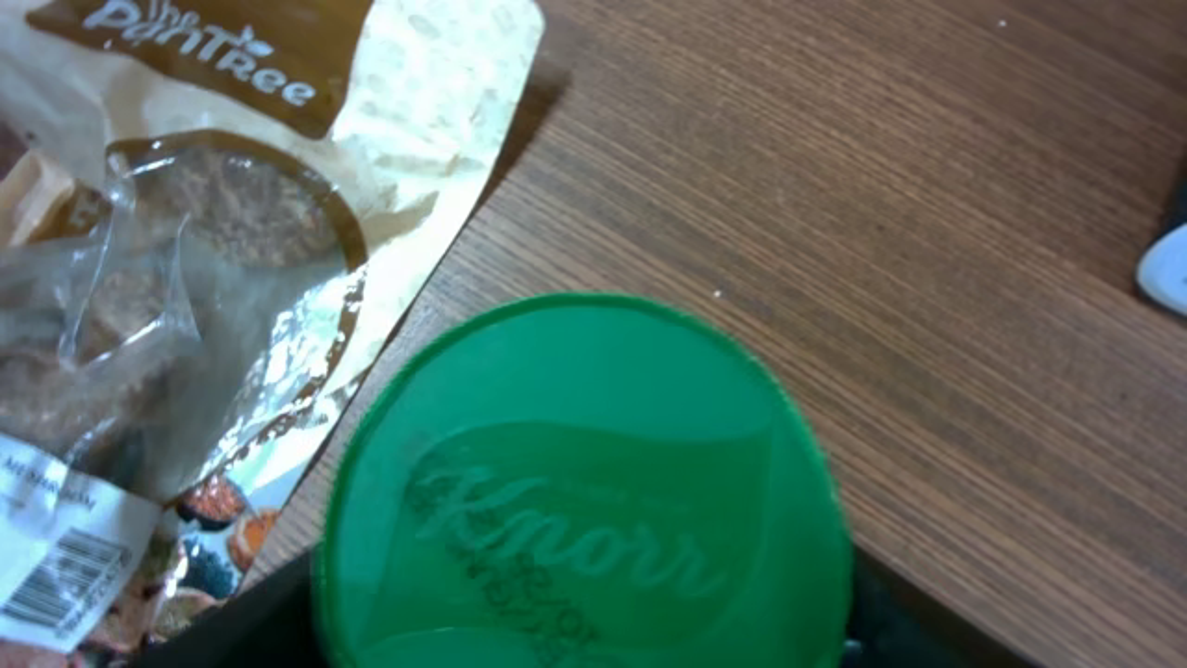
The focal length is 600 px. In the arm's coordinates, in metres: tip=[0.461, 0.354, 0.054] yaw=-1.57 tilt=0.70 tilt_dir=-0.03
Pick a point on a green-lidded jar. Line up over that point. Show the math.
Green-lidded jar: at (583, 522)
Spot straight below the gripper: (586, 553)
Offset right in the image ≈ 0.000 m
Offset up in the image ≈ 0.006 m
Image right, in the arm's axes = (cos(yaw), sin(yaw)) = (cos(-1.57), sin(-1.57)) = (0.001, -1.000)
Image up, in the arm's axes = (-sin(yaw), cos(yaw)) = (1.000, 0.001)
Move = offset right × image right + offset up × image up = 0.000 × (0.001, -1.000) + 0.006 × (1.000, 0.001) = (0.006, 0.000) m
Target = tip + move = (0.461, 0.354) + (0.006, 0.000) = (0.467, 0.354) m
Length of the move = √(0.006² + 0.000²) = 0.006 m
Lined up to begin with (within 0.02 m)? 0.006 < 0.02, so yes
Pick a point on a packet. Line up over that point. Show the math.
Packet: at (249, 141)
Spot straight below the gripper: (586, 553)
Offset right in the image ≈ -0.084 m
Offset up in the image ≈ 0.094 m
Image right, in the arm's axes = (cos(yaw), sin(yaw)) = (cos(-1.57), sin(-1.57)) = (0.001, -1.000)
Image up, in the arm's axes = (-sin(yaw), cos(yaw)) = (1.000, 0.001)
Move = offset right × image right + offset up × image up = -0.084 × (0.001, -1.000) + 0.094 × (1.000, 0.001) = (0.094, 0.084) m
Target = tip + move = (0.461, 0.354) + (0.094, 0.084) = (0.555, 0.438) m
Length of the move = √(0.094² + 0.084²) = 0.126 m
Lined up to begin with (within 0.02 m)? 0.126 ≥ 0.02, so no
